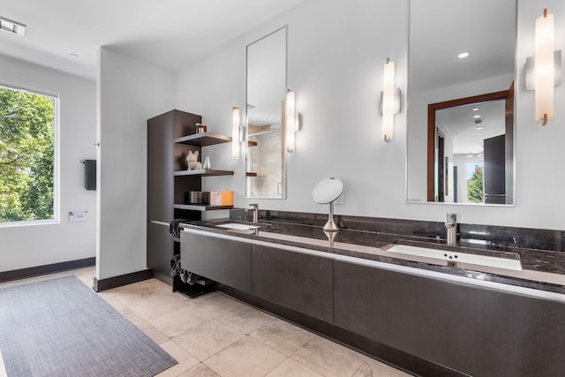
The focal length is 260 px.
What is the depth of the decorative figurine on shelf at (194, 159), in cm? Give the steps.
Edge pixels: (195, 150), (195, 170)
True size ≈ 23.8 cm
Apparent size = 170 - 150 = 20 px
Distance from the camera = focal length · true size / apparent size = 260 · 23.8 / 20 = 309.4 cm
